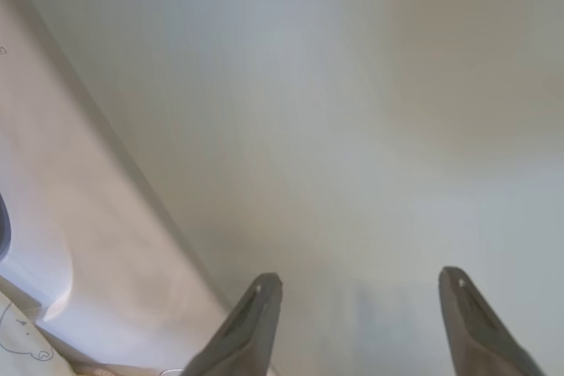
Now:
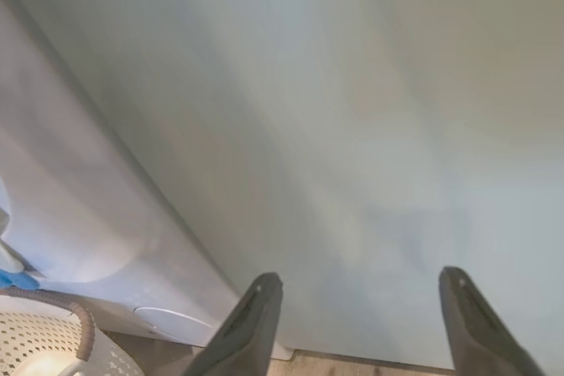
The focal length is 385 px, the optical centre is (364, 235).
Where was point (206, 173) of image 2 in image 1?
[242, 252]
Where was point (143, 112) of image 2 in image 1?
[200, 214]
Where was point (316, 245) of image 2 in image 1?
[323, 300]
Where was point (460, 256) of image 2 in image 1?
hidden
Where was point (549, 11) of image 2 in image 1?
[458, 148]
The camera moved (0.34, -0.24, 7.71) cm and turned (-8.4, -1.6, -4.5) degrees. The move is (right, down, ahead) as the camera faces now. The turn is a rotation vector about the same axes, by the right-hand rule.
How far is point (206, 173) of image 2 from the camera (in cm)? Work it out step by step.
Match in image 1: (242, 252)
Lens distortion: small
Corrected for the turn = (242, 252) rotated by (8.4, 1.6, 4.5) degrees = (254, 186)
Shift in x = 254 - 206 = 48 px
Pixels from centre = 254 - 364 = -110 px
Depth = (focal length * move right - pixels from centre * move ahead) / shift = (385 * 0.34 - (-110) * 7.71) / 48 = (130.9 - (-848.1)) / 48 = 979 / 48 = 20.4 cm
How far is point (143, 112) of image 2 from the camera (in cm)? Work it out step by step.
Match in image 1: (200, 214)
Lens distortion: small
Corrected for the turn = (200, 214) rotated by (8.4, 1.6, 4.5) degrees = (214, 144)
Shift in x = 214 - 143 = 71 px
Pixels from centre = 214 - 364 = -150 px
Depth = (focal length * move right - pixels from centre * move ahead) / shift = (385 * 0.34 - (-150) * 7.71) / 71 = (130.9 - (-1156.5)) / 71 = 1287.4 / 71 = 18.1 cm
